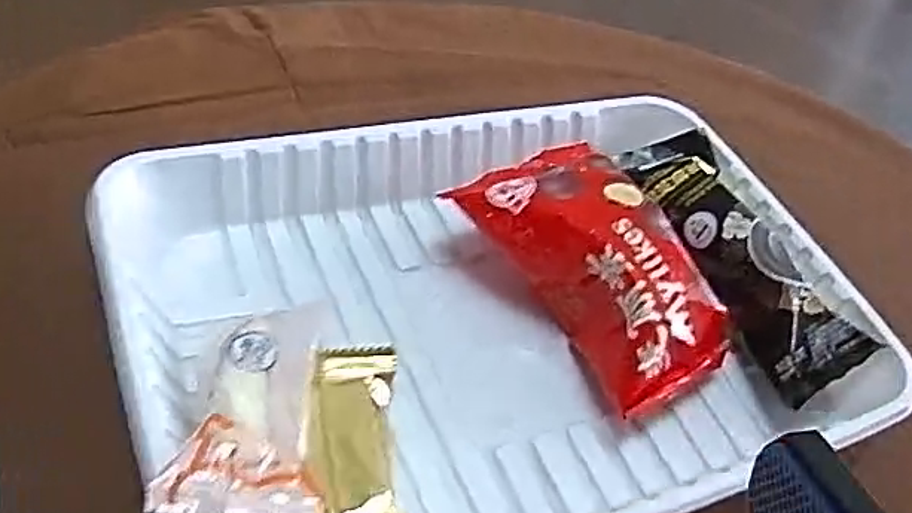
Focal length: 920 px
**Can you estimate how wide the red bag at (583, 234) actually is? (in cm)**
approximately 6cm

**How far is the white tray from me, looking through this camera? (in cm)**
approximately 32cm

